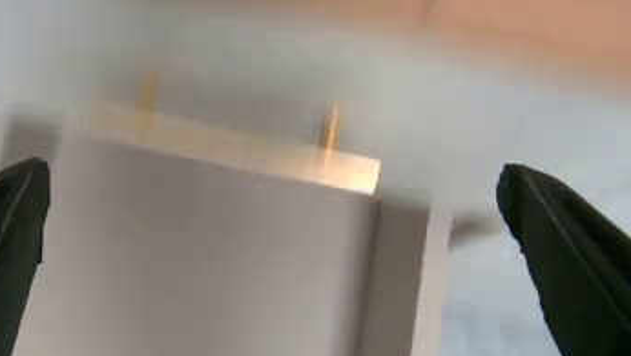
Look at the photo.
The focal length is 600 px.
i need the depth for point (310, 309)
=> 559 millimetres
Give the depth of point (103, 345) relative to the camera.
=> 521 millimetres
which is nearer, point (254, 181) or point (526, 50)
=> point (526, 50)
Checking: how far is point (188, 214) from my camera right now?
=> 551 millimetres
